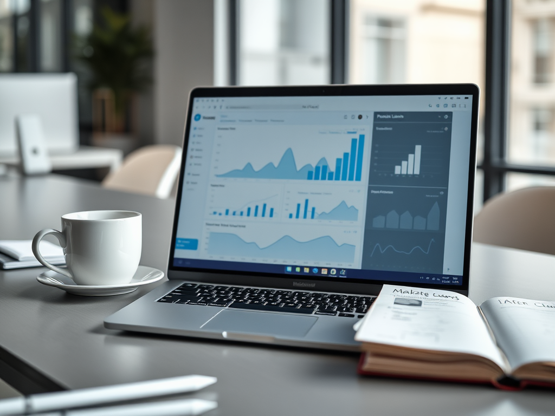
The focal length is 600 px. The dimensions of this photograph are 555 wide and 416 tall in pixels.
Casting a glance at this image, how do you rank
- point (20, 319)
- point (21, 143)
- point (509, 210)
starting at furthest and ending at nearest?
point (21, 143) → point (509, 210) → point (20, 319)

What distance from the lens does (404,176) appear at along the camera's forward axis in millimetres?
803

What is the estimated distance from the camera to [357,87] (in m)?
0.85

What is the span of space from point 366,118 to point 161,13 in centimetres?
430

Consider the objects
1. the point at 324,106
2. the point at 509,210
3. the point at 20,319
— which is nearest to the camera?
the point at 20,319

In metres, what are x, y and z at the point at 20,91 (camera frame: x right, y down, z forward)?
(-1.41, -0.64, 3.29)

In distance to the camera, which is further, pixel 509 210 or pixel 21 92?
pixel 21 92

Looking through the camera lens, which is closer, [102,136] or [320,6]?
[320,6]

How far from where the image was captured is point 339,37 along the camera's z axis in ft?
11.9

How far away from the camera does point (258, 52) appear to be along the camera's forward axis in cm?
443

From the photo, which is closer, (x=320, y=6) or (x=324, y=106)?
(x=324, y=106)

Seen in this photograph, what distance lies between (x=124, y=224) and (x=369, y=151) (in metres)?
0.34

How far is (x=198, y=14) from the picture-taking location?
4.47 metres

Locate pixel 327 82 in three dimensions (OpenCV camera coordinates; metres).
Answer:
(0.32, -0.80, 3.84)

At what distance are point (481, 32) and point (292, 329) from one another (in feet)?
8.81

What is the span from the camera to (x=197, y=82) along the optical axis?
451 cm

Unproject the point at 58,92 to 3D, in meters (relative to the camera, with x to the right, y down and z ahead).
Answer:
(-1.26, -0.66, 3.46)

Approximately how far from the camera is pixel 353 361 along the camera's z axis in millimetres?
597

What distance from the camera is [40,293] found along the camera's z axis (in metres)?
0.83

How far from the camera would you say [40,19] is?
6.13 meters

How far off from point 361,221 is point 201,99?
314 millimetres

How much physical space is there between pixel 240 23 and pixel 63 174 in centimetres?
194

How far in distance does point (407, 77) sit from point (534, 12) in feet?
2.72
